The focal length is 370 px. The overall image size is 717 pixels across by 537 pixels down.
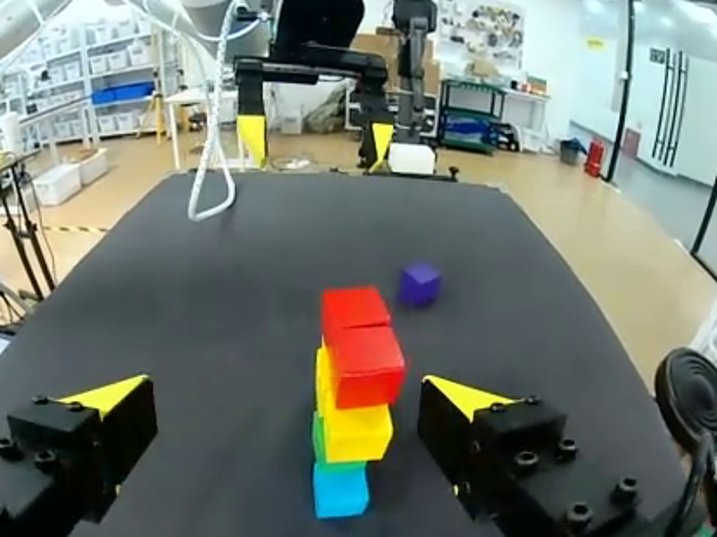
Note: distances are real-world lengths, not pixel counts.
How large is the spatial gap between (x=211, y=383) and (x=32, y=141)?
5.347 meters

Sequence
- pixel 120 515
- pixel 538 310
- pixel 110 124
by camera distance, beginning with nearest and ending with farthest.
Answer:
pixel 120 515 → pixel 538 310 → pixel 110 124

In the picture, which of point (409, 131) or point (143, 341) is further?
point (409, 131)

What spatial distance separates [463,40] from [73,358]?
473.3cm

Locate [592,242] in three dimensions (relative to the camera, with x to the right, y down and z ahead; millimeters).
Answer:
(1672, -161, 2222)

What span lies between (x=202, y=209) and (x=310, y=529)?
1.578 feet

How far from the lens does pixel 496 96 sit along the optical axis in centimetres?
385.3

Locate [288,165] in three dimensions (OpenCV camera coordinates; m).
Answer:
(-0.592, -0.883, 3.033)

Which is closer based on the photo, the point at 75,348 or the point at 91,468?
the point at 91,468

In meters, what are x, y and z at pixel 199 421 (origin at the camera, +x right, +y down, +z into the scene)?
(-0.116, 0.118, 0.242)

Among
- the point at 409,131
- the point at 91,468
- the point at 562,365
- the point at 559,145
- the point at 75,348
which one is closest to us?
the point at 91,468

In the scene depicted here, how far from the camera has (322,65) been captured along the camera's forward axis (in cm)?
28.3

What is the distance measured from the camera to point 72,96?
3347 mm

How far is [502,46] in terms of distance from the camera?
3729 mm

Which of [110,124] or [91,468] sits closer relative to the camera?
[91,468]

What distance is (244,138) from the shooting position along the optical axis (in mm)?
253

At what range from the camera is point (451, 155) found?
3547 mm

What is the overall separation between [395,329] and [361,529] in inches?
7.71

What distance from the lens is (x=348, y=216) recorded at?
1.771 feet

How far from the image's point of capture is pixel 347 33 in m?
0.267

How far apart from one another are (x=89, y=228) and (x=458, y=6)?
4438 mm

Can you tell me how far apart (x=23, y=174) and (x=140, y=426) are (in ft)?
5.378

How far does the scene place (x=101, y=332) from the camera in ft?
0.974
